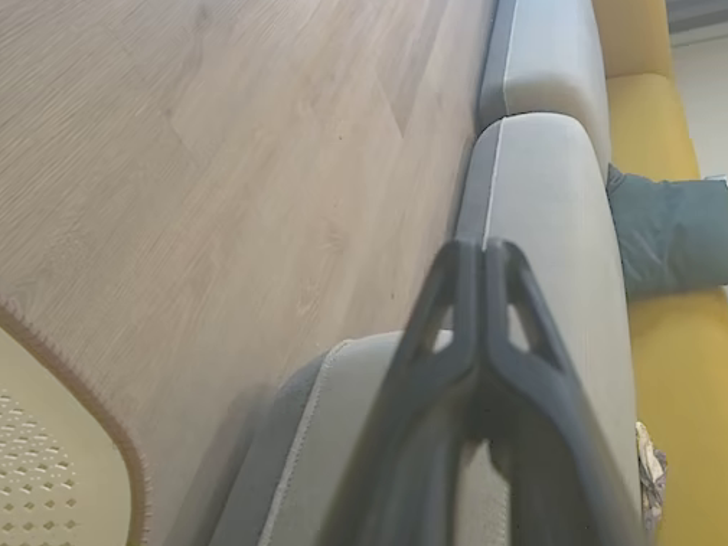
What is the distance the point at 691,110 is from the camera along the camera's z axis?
3068 millimetres

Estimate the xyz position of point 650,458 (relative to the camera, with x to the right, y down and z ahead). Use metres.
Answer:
(0.584, 0.386, 1.435)

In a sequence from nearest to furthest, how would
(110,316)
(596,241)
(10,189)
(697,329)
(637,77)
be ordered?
(10,189), (110,316), (596,241), (697,329), (637,77)

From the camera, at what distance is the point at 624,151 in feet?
8.040

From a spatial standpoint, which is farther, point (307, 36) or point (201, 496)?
point (307, 36)

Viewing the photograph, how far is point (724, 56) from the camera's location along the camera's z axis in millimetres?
3272

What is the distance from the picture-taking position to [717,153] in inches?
110.13

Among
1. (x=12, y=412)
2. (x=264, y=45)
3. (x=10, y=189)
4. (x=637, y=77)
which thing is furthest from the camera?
(x=637, y=77)

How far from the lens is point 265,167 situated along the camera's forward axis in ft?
3.204

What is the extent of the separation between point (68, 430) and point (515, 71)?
1.743 meters

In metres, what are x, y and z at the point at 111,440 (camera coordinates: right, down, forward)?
(-0.155, 0.103, 0.498)

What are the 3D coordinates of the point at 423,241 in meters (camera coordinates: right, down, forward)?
(0.123, -0.067, 1.514)

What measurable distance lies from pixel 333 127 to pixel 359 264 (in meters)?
0.233

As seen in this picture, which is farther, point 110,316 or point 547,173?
point 547,173

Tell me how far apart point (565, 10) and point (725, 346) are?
1197 mm

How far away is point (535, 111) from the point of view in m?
1.943

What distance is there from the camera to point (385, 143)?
1378 millimetres

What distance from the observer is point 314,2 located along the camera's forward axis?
1167 mm

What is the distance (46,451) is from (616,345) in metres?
1.206

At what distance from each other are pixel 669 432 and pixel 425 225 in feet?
2.603

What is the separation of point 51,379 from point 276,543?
0.287 m

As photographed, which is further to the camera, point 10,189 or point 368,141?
point 368,141

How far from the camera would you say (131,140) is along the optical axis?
75.6 cm
